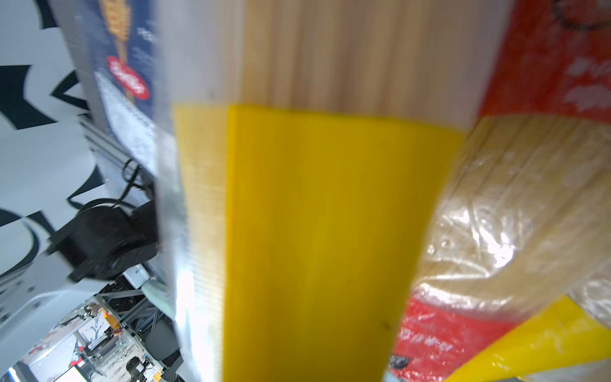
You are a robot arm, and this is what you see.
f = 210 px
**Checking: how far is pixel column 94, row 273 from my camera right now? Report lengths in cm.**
27.6 centimeters

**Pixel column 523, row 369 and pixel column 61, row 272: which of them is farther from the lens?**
pixel column 61, row 272

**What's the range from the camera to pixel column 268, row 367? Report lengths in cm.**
6.5 centimeters

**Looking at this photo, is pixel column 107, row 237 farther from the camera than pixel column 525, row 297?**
yes

